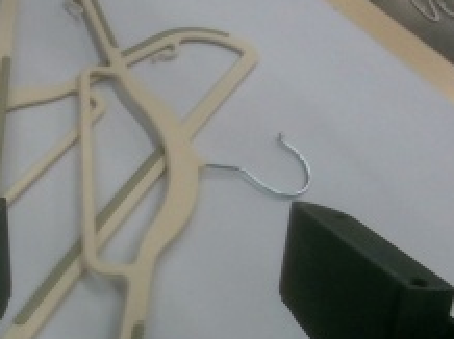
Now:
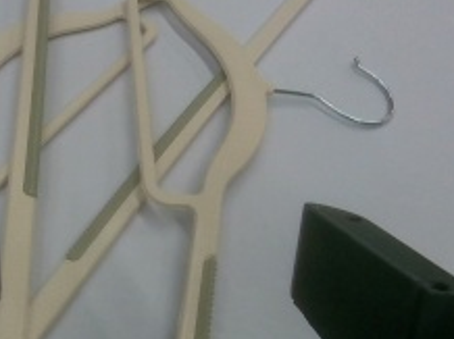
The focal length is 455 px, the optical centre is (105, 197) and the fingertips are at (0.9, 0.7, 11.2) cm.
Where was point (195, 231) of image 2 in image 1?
[127, 298]
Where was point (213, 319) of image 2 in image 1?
out of view
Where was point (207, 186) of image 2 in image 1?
[140, 255]
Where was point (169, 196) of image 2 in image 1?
[106, 266]
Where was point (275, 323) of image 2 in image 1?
out of view
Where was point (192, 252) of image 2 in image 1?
[124, 318]
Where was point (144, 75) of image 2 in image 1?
[91, 149]
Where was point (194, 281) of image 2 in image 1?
out of view
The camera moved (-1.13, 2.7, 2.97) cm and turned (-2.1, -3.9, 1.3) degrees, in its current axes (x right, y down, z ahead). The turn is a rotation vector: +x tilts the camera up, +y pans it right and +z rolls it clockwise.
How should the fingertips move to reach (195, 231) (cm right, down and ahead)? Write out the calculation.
Match in image 1: (127, 298)
Lens distortion: small
With the camera's turn undone = (127, 298) rotated by (2.1, 3.9, -1.3) degrees = (160, 280)
Parallax in y = 280 − 231 = 49 px
Pixels from centre = 280 − 197 = 83 px
Depth = (focal length × move down − pixels from centre × move ahead) / parallax = (455 × 2.7 − 83 × 2.97) / 49 = (1228.5 − 246.51) / 49 = 981.99 / 49 = 20.0 cm
Right of the camera = (x − centre x) × depth / focal length = (195 − 105) × 20.0 / 455 = 4.0 cm
Down from the camera = (y − centre y) × depth / focal length = (231 − 197) × 20.0 / 455 = 1.5 cm
From the fingertips = (right, down, depth) − fingertips = (4.0, 1.5, 20.0) − (0.9, 0.7, 11.2) = (3.1, 0.8, 8.8) cm
Would closing now pinch that exact spot? no
